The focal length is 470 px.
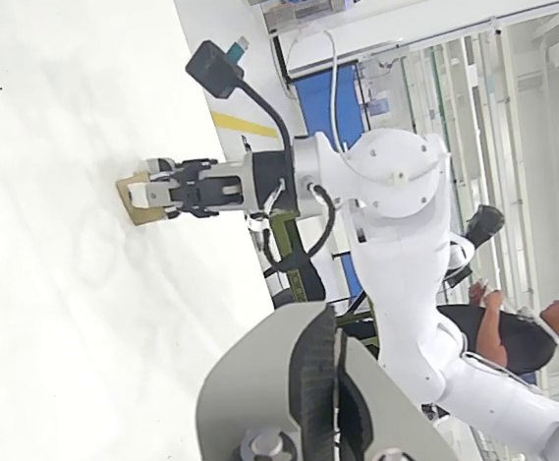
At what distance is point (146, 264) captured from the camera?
19.77 inches

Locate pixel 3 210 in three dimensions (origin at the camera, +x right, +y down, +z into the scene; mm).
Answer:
(-178, -11, 335)

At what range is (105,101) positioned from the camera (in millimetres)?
527

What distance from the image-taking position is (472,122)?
561.0 cm

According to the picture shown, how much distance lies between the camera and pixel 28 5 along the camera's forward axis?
444 millimetres

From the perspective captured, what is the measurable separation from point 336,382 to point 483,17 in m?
4.600

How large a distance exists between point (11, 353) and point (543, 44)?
594.9 centimetres

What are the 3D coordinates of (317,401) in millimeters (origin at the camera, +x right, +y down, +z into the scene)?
(9, 40, 108)

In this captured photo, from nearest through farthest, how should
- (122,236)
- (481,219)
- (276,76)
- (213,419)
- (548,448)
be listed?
(213,419)
(122,236)
(548,448)
(481,219)
(276,76)

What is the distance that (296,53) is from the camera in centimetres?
520.0

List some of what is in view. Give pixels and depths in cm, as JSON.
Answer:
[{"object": "padlock", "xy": [136, 202], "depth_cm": 48.4}]

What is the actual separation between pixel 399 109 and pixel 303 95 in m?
1.157

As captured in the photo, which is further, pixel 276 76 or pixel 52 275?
pixel 276 76

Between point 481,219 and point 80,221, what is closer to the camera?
point 80,221

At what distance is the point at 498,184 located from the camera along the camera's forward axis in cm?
554.0

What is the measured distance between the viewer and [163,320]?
494 mm

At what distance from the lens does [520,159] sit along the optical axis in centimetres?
525.3

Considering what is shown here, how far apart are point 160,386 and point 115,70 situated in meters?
0.344
